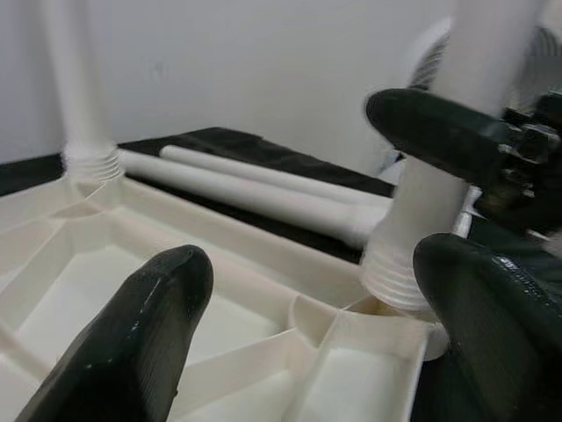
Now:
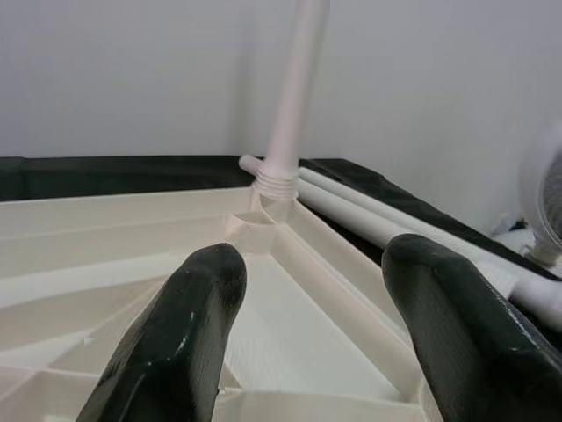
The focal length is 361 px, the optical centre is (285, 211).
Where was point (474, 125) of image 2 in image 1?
[339, 68]
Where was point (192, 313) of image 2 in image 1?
on the gripper
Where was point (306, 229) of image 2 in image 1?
[168, 217]
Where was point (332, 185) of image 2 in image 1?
[199, 159]
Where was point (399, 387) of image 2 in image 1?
[290, 368]
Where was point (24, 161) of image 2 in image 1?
out of view
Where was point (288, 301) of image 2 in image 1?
hidden
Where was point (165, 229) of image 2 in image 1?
out of view
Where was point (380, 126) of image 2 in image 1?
[247, 84]
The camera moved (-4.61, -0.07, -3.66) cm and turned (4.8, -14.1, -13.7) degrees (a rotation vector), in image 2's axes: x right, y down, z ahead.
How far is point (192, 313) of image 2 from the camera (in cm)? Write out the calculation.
In image 1: it moves with the camera, so can't triangulate
Estimated depth ~ 6.5 cm
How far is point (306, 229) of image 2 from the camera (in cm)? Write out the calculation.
In image 1: (168, 217)
Lens distortion: small
With the camera's turn undone = (168, 217) rotated by (-4.8, 14.1, 13.7) degrees = (258, 230)
Shift in x = 258 - 306 = -48 px
Pixels from centre = 258 - 285 = -27 px
Depth = (focal length * move right - pixels from centre * move ahead) / shift = (361 * (-4.61) - (-27) * (-3.66)) / (-48) = (-1664.21 - 98.82) / (-48) = -1763.03 / (-48) = 36.7 cm
